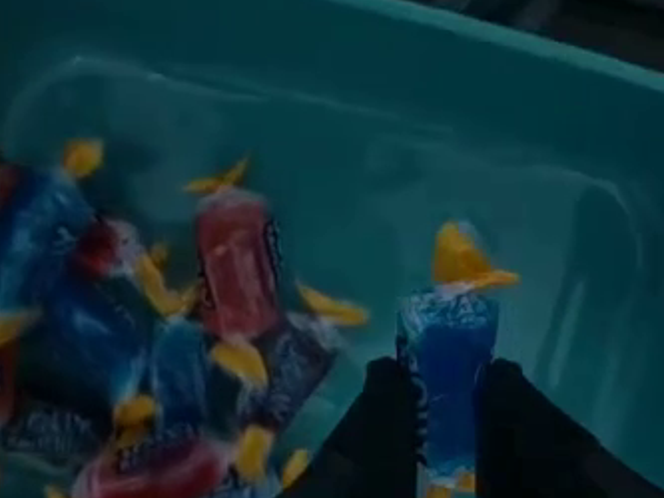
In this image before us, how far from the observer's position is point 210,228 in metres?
0.152

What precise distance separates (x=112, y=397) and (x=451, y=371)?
0.090 metres

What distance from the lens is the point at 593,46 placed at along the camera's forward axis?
0.489 ft

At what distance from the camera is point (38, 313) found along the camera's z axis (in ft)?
0.481

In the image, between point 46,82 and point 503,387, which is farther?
point 46,82

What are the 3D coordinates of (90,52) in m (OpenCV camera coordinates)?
(-0.055, -0.045, 0.152)

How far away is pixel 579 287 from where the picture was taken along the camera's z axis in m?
0.166

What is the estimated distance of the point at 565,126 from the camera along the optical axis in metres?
0.142

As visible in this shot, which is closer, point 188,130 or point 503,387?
point 503,387

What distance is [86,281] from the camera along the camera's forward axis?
0.152 metres

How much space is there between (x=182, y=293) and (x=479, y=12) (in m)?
0.092

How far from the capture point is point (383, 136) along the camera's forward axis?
159 millimetres

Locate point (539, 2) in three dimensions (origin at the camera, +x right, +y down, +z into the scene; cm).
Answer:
(4.3, -5.0, 13.2)

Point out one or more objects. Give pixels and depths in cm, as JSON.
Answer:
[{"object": "blue wrapped candy", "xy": [447, 341], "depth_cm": 10.1}]

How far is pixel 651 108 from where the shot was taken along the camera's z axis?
0.122m

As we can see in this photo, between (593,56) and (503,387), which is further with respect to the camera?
(593,56)

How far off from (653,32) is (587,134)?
3.2 centimetres

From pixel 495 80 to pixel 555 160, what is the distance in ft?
0.132
